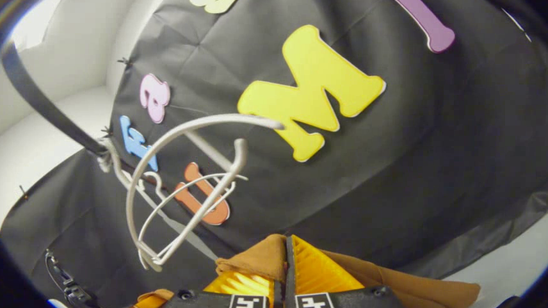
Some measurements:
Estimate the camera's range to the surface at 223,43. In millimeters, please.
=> Approximately 578 millimeters.
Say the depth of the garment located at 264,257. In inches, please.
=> Approximately 4.2 inches.
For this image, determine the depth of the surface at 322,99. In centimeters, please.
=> Approximately 51.5 centimeters.
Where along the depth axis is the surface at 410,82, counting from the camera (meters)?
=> Approximately 0.401 meters.
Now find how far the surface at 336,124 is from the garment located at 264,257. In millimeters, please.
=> Approximately 482 millimeters.
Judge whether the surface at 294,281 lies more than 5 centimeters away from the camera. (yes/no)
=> Yes.
